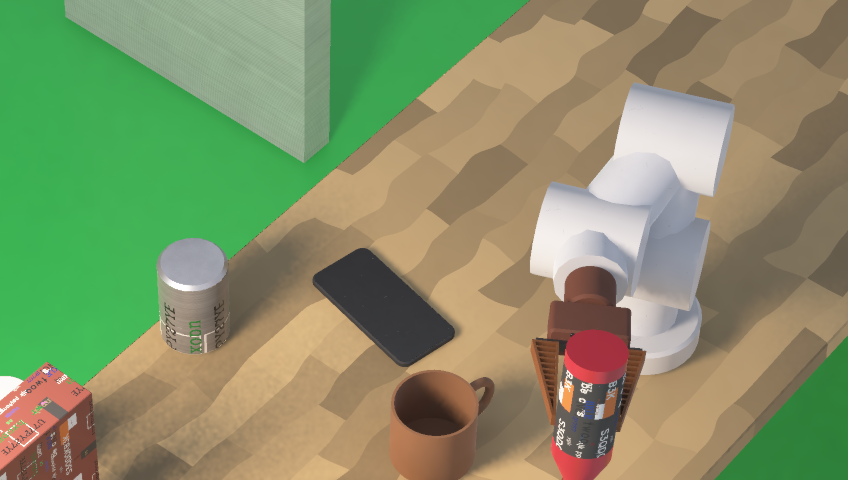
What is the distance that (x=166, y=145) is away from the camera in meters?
4.127

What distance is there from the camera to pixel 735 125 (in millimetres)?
3194

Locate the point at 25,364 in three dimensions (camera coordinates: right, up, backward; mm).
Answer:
(-550, -172, -3838)

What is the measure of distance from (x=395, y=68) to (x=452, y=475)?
1513mm

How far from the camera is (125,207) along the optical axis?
4.041 metres

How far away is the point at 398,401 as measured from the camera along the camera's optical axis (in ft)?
9.293

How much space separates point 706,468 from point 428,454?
0.294m

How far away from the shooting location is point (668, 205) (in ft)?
9.291

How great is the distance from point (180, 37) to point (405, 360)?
1.311 metres

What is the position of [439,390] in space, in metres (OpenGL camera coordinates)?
(0.016, -0.154, -2.853)

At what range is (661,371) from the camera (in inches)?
115.58

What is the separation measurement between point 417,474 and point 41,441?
426mm

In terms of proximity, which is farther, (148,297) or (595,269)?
(148,297)

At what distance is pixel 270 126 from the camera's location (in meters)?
4.107

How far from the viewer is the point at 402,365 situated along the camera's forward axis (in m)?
2.933

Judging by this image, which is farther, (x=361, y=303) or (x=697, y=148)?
(x=361, y=303)

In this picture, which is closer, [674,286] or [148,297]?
[674,286]
